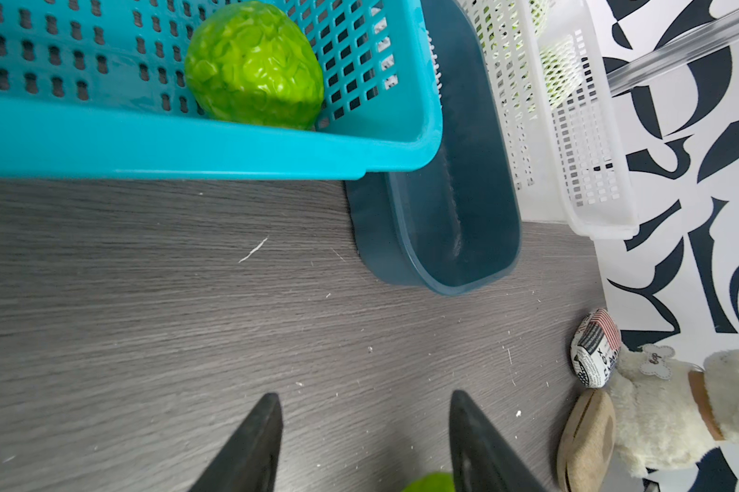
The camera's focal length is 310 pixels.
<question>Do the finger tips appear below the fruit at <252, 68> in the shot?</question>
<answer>yes</answer>
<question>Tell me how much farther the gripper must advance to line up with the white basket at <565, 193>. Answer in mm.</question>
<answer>193 millimetres</answer>
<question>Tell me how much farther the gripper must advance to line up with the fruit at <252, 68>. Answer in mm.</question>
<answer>106 millimetres</answer>
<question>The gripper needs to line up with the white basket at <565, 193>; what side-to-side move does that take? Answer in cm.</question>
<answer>right: 18 centimetres</answer>
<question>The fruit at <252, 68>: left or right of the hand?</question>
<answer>left</answer>
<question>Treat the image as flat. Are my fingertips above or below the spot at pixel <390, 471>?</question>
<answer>above</answer>
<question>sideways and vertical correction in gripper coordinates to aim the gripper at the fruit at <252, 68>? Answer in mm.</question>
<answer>left: 51 millimetres, up: 86 millimetres</answer>
